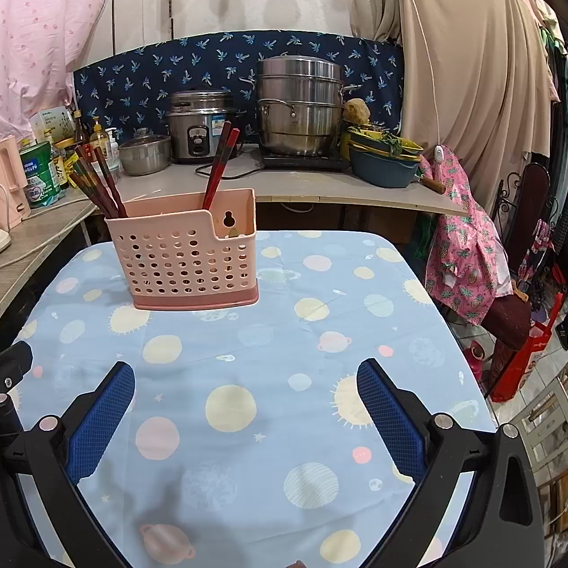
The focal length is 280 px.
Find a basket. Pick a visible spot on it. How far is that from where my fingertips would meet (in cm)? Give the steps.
Where the fingertips would meet: at (248, 363), depth ≈ 12.9 cm
Basket: at (176, 252), depth ≈ 32.7 cm
Ahead = object depth − fingertip depth = 32.7 − 12.9 = 19.8 cm
Right of the fingertips ≈ -8.6 cm
Down from the fingertips ≈ -7.9 cm
Distance = √(ahead² + right² + down²) = √(19.8² + (-8.6)² + (-7.9)²) = 23.0 cm
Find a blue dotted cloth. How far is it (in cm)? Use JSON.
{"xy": [245, 452], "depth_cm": 22.7}
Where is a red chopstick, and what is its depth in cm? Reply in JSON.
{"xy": [235, 131], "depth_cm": 24.2}
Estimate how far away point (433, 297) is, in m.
0.844
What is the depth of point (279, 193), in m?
0.637
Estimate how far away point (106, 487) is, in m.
0.190
